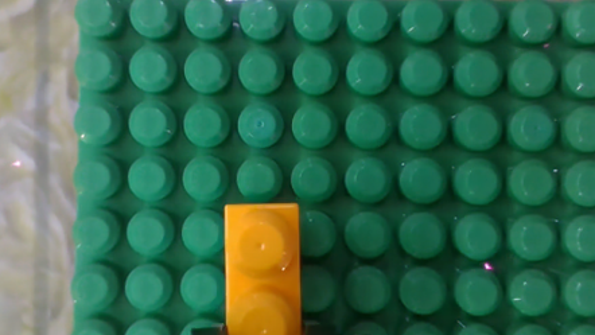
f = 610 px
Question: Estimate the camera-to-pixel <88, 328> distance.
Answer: 34.4cm

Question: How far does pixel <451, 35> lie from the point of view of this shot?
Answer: 36.2cm

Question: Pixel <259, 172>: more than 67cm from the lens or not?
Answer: nope

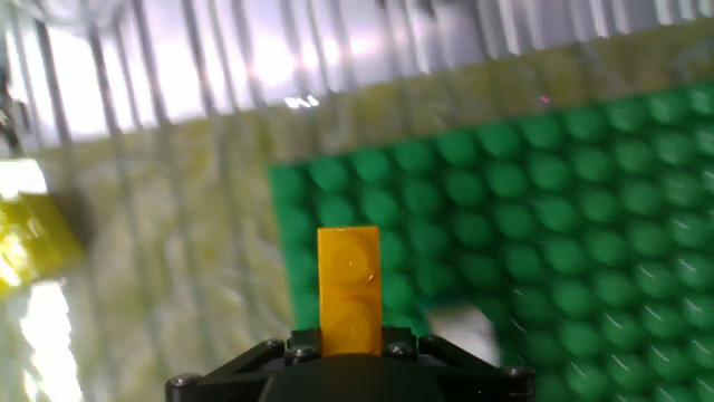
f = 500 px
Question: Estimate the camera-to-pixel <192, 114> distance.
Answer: 42.1cm

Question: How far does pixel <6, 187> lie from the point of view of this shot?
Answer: 40.9cm

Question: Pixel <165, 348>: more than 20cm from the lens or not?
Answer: yep

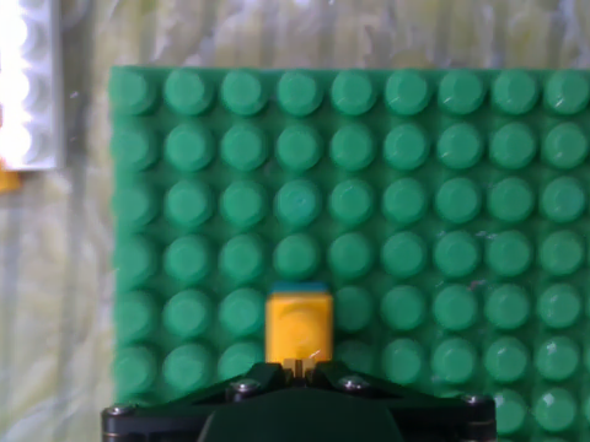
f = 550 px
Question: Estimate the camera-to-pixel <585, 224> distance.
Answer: 33.0cm

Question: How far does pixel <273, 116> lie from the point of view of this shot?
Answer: 32.0cm

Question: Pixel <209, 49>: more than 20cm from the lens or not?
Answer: yep

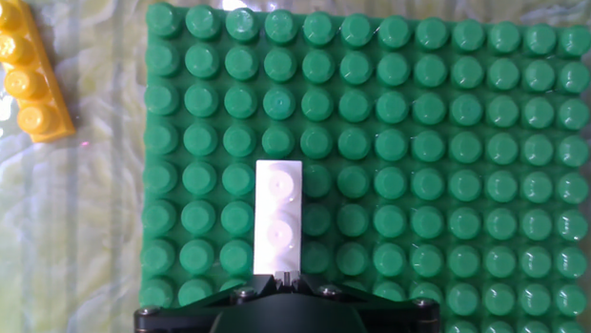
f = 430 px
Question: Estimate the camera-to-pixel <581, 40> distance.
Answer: 36.8cm

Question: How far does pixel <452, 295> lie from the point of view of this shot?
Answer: 36.0cm

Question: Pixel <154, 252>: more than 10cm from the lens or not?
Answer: yep

